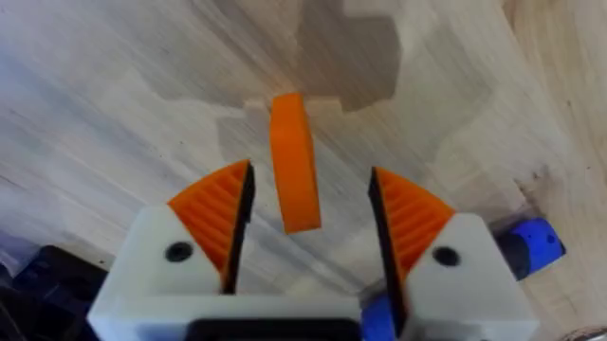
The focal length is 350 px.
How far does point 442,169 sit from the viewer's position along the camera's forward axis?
0.906 feet

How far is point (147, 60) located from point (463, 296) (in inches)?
8.61

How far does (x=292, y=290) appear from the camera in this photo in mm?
350

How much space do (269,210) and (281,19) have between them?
0.497 feet

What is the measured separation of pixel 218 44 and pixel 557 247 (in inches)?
12.07

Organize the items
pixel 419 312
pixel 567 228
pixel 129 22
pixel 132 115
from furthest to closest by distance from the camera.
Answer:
pixel 567 228 > pixel 132 115 > pixel 129 22 > pixel 419 312

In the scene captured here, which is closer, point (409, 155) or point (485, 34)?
point (485, 34)

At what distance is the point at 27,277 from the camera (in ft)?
0.961

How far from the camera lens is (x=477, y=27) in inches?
8.56

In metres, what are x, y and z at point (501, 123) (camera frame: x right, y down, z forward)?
(0.143, -0.031, 0.256)

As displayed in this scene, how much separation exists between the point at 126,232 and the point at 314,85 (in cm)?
20.3

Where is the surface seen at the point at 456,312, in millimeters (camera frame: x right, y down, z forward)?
(59, 58, 137)

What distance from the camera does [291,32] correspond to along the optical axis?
21.4 cm

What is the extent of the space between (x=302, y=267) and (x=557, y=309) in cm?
30.1

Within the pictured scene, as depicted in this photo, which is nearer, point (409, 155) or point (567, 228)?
point (409, 155)

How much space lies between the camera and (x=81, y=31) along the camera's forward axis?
8.16 inches

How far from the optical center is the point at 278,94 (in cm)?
23.5

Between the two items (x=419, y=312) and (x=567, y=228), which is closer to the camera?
(x=419, y=312)

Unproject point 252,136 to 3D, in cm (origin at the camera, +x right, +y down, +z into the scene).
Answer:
(-4.0, -2.1, 25.2)

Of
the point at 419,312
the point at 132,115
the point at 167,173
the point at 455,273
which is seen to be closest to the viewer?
the point at 419,312

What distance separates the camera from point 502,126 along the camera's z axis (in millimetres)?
257

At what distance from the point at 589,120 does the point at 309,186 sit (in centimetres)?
22.8

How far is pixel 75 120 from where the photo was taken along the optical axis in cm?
23.8
